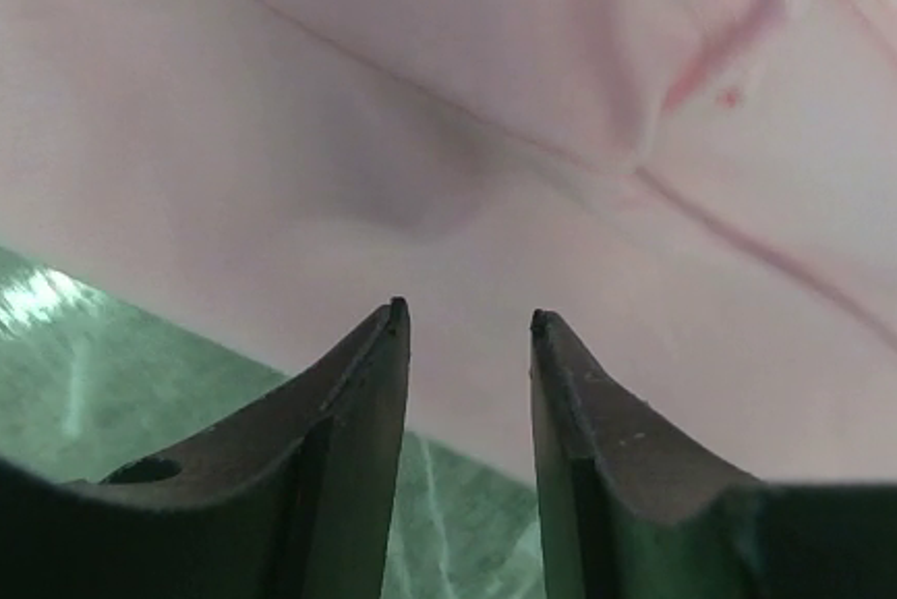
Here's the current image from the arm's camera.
the pink cloth near [732, 46] side relative to gripper (left/right): right
the pink cloth near [732, 46] range from camera: 19 centimetres
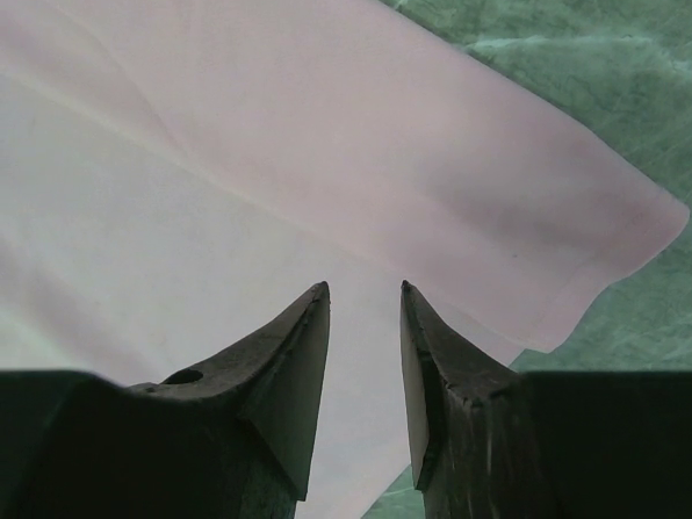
the pink cloth near [262, 77] side relative to gripper (left/right): left
the pink cloth near [262, 77] range from camera: 19 centimetres
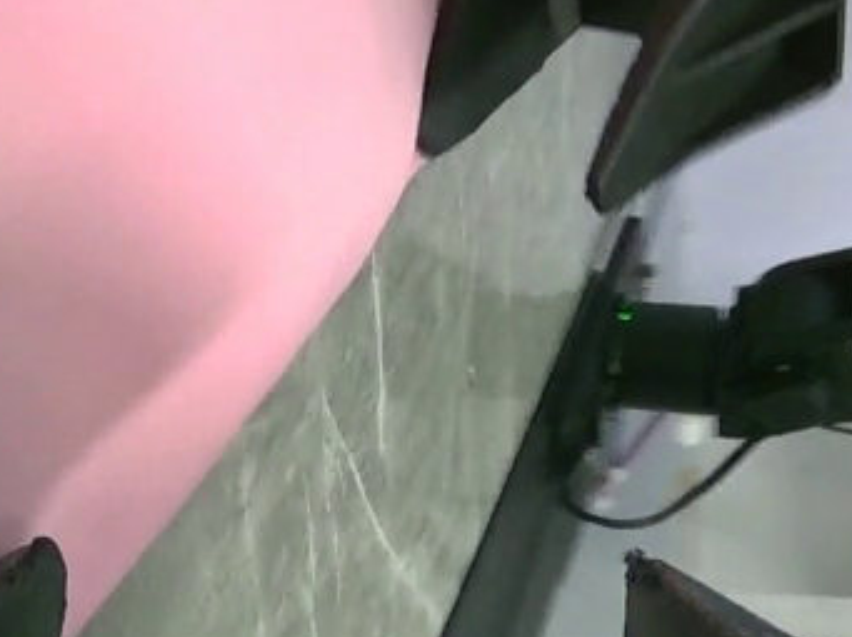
the pink cloth near [23, 146] side relative to gripper (left/right): left
the pink cloth near [23, 146] range from camera: 16 centimetres
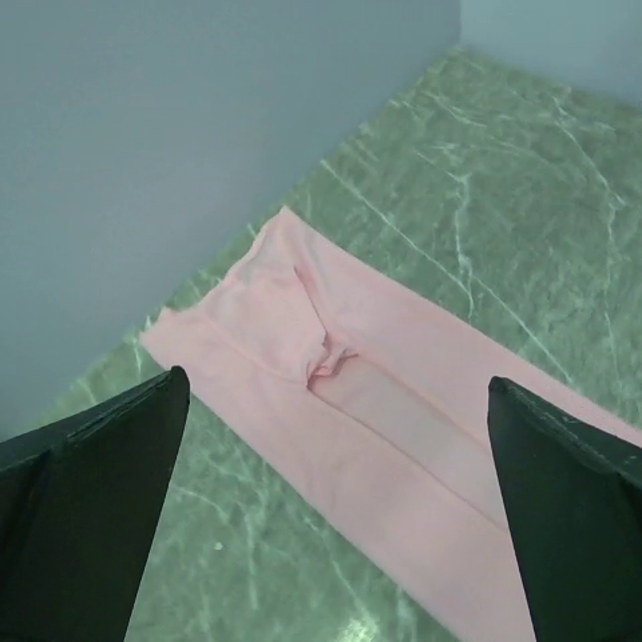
the pink cloth near [339, 373] range from camera: 57 centimetres
